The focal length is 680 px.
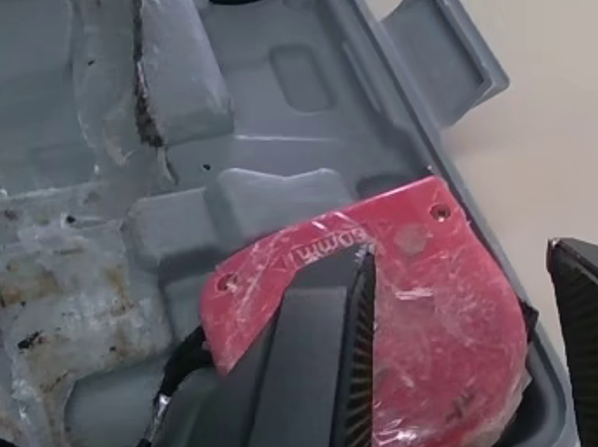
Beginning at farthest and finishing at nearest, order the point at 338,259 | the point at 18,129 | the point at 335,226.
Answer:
the point at 18,129
the point at 335,226
the point at 338,259

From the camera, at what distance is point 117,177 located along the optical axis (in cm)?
17.2

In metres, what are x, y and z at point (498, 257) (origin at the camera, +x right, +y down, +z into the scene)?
(0.046, 0.008, 0.153)

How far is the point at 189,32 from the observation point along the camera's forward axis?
185 millimetres

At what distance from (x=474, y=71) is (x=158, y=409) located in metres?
0.11

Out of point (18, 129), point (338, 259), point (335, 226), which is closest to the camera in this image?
point (338, 259)

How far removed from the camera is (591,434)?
0.258 ft

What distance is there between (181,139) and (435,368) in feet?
0.29

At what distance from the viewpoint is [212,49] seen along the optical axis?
197 millimetres

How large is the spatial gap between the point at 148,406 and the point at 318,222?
5.0cm

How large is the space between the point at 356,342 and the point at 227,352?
62mm

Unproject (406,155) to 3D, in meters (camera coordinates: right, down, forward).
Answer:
(0.029, -0.019, 0.182)

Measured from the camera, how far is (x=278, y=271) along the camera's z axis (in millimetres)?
137

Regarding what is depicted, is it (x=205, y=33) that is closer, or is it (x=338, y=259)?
(x=338, y=259)

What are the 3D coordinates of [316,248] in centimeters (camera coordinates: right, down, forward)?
(0.4, 0.5, 13.9)

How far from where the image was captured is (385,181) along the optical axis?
17.8cm

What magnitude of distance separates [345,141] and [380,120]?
1.3 cm

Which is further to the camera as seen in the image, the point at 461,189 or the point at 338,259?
the point at 461,189

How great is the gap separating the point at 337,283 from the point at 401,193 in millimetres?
67

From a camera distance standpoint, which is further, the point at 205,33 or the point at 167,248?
the point at 205,33

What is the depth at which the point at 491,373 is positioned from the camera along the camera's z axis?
125 mm

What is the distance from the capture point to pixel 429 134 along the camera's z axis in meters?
0.18

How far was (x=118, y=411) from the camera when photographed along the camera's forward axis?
141 millimetres
